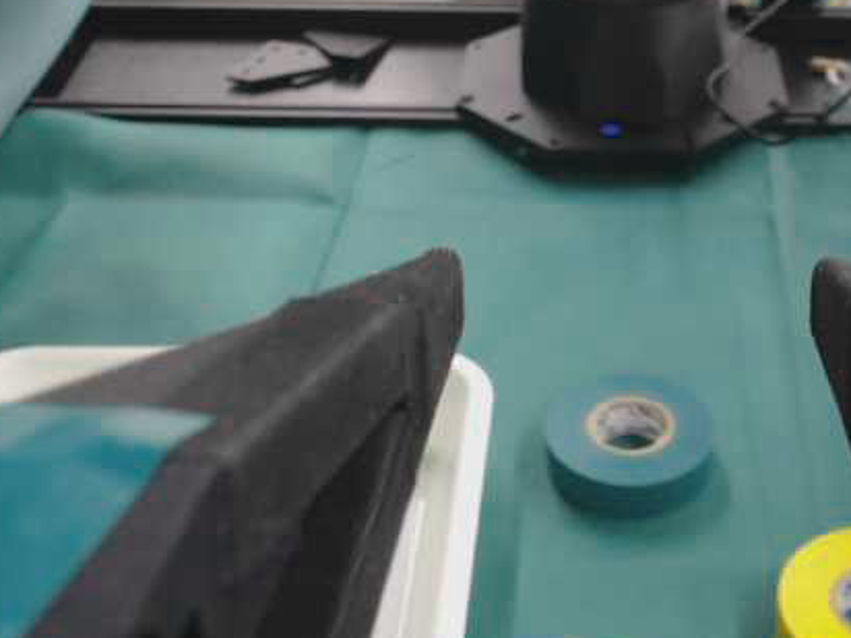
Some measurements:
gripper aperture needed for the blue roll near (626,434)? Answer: 67 mm
